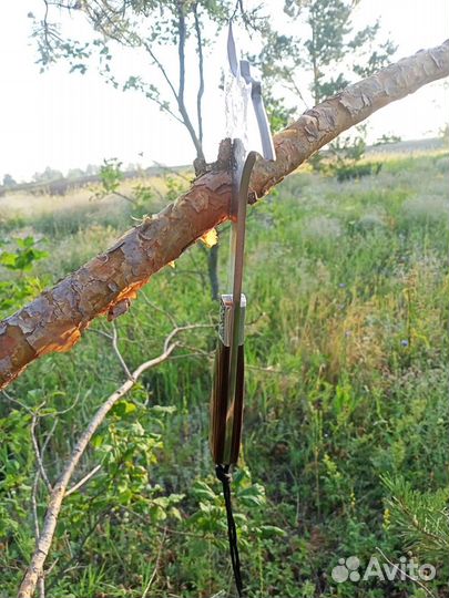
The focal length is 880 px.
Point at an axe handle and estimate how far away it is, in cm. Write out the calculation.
Position in the image: (225, 408)
Edge pixels: (224, 464), (228, 347)
Apparent size = sqrt((228 - 224)^2 + (464 - 347)^2) = 117 px
Actual size ≈ 10.1 cm
Distance = focal length * actual size / apparent size = 880 * 10.1 / 117 = 76.0 cm
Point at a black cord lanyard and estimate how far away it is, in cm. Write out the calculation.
Position in the image: (231, 525)
Edge pixels: (222, 465), (241, 597)
Apparent size = sqrt((241 - 222)^2 + (597 - 465)^2) = 133 px
Actual size ≈ 11.7 cm
Distance = focal length * actual size / apparent size = 880 * 11.7 / 133 = 77.4 cm
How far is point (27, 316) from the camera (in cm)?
75.3
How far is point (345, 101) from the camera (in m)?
0.918
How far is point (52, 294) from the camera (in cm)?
76.5
